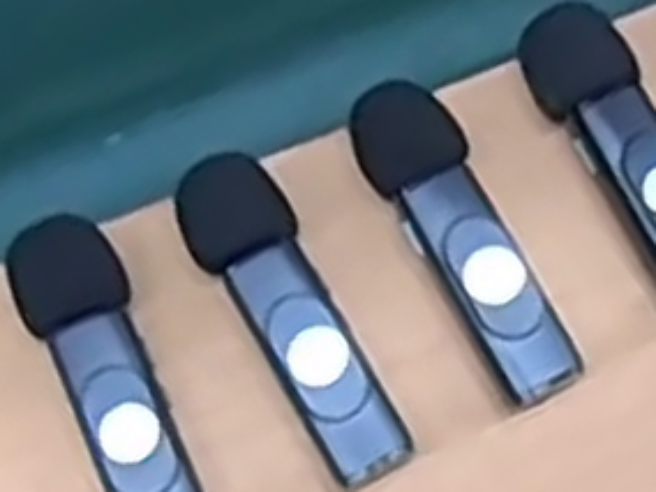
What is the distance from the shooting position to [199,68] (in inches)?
12.86

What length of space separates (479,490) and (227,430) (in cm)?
4.7

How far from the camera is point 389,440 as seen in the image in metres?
0.291

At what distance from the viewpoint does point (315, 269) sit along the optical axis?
0.304m

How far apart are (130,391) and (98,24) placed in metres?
0.088

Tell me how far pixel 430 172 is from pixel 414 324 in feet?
0.093

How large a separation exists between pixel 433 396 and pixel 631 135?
62mm

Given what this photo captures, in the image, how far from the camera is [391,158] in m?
0.306

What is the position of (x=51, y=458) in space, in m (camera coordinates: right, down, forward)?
(-0.049, 0.038, 0.295)

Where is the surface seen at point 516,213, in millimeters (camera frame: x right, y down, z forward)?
(36, -6, 316)

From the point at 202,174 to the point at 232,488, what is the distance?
0.058 metres

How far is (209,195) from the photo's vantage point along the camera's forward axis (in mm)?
302

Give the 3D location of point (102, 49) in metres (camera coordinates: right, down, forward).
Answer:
(-0.045, -0.040, 0.332)

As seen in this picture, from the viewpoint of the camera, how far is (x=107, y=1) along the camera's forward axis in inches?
13.30

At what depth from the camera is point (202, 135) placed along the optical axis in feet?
1.043

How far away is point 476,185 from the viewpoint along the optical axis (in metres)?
0.301

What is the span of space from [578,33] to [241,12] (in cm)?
6.9

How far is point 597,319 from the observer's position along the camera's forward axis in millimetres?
308
